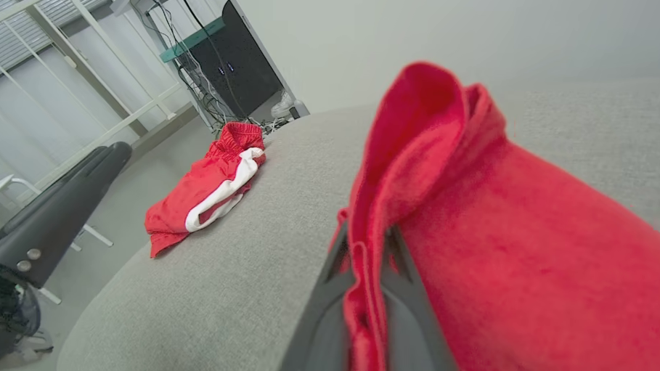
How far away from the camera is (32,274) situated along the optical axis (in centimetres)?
16.9

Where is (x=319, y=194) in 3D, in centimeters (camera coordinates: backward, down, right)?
(-35.1, 0.9, -1.0)

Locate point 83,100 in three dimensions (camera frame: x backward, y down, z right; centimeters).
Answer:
(-263.2, -58.0, -168.7)

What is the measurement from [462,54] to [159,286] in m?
0.613

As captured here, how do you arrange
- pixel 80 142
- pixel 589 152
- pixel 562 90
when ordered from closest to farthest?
pixel 589 152 < pixel 562 90 < pixel 80 142

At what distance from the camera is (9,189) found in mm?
2349

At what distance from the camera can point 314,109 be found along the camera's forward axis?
1.099 meters

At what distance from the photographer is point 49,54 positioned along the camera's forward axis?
2.458 meters

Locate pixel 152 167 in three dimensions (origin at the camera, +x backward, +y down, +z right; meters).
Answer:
(-2.559, -0.121, -1.202)

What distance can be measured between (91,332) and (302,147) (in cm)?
32.4

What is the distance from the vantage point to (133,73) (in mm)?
2660

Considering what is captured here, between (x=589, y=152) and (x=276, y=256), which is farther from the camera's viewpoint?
(x=276, y=256)

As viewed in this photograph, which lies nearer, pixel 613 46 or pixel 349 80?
pixel 613 46

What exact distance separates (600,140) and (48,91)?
3118 mm

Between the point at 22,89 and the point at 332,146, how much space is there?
9.302ft

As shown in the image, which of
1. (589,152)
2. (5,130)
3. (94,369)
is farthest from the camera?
(5,130)

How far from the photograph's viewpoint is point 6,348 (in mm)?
155

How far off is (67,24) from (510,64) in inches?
111.67

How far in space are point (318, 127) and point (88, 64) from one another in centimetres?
270.5

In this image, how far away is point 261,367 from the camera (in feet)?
0.739

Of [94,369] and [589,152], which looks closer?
[589,152]

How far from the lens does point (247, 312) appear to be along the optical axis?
27.2 centimetres

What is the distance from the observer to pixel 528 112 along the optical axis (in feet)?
0.974
